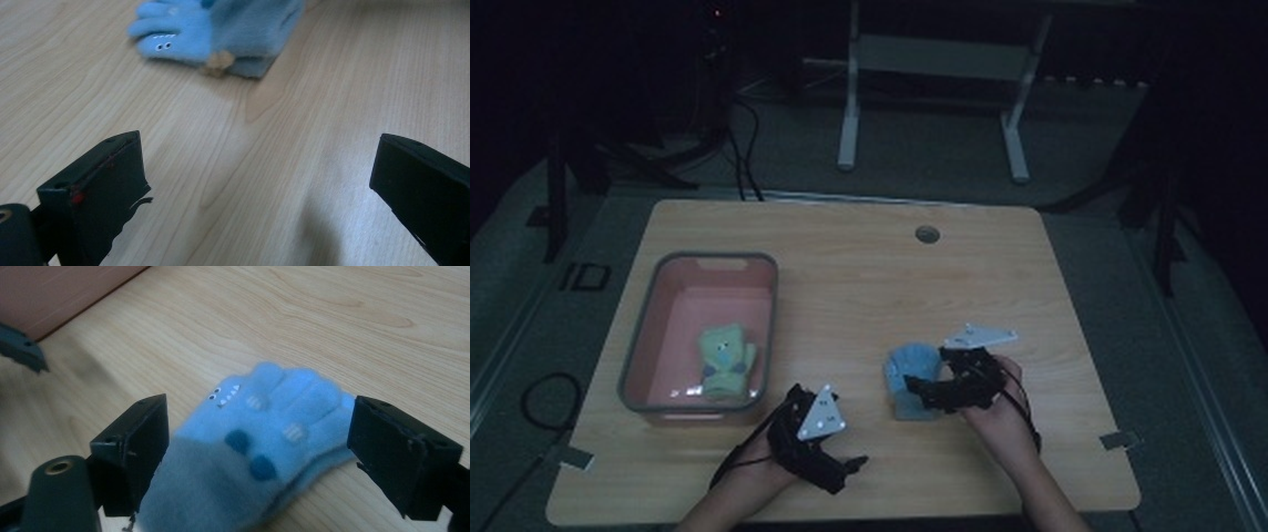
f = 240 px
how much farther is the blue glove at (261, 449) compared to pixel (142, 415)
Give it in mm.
44 millimetres
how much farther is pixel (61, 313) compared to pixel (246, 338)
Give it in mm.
31 millimetres
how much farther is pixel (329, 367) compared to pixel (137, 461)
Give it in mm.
102 millimetres
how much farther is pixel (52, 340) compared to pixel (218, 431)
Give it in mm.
95 millimetres
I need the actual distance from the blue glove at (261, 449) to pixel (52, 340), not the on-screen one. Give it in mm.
229 millimetres
